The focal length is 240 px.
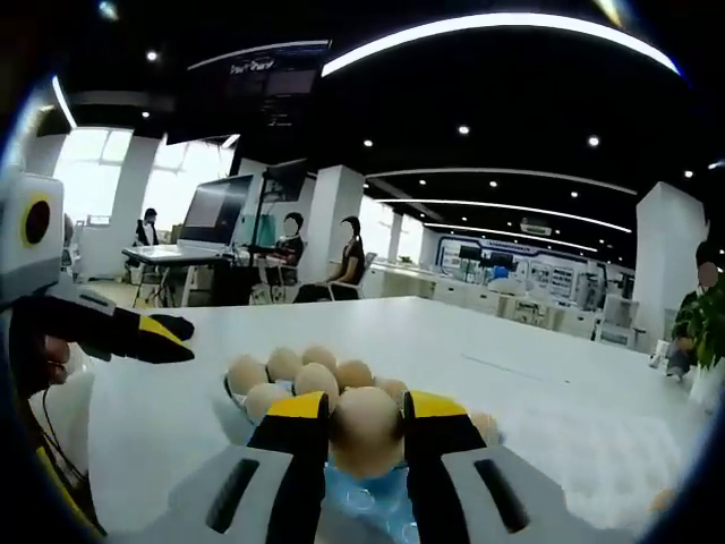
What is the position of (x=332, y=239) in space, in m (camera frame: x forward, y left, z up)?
(4.452, 0.644, 0.787)

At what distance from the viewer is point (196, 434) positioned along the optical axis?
0.435 feet

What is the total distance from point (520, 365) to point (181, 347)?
21.64 inches

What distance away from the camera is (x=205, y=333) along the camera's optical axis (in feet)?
1.106

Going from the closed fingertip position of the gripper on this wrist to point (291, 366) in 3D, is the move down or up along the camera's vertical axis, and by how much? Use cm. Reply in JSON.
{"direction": "down", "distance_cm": 3.0}

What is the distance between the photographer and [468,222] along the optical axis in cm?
571.3

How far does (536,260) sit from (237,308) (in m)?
6.425

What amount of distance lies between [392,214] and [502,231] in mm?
2888

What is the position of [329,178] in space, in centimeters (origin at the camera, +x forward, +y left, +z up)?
(441.4, 74.5, 204.6)

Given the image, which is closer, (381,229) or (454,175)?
(454,175)

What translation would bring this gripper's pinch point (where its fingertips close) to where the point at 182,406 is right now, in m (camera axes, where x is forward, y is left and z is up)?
(0.032, 0.192, -0.068)

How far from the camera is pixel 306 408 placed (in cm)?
8.4

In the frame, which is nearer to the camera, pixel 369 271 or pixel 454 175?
pixel 369 271

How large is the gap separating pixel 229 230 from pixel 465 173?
14.778 ft

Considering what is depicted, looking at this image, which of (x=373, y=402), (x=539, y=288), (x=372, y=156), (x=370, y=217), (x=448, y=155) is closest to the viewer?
(x=373, y=402)

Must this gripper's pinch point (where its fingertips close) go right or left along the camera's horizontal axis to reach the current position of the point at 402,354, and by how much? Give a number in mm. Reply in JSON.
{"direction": "right", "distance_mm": 55}

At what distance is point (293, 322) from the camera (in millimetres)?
502

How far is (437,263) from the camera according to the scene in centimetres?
588.5

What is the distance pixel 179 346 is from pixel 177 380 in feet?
0.432

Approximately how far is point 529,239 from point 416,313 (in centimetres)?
596.4

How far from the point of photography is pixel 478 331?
65.3 centimetres

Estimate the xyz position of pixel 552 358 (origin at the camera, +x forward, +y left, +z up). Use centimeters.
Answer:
(44.8, -47.0, -19.6)

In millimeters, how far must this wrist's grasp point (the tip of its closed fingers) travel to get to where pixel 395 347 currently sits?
342

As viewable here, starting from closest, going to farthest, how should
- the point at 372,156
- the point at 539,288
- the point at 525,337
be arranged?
the point at 525,337
the point at 539,288
the point at 372,156

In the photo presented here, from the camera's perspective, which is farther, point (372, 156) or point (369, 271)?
point (372, 156)

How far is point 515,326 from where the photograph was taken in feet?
2.547

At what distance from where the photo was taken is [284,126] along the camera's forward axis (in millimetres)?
579
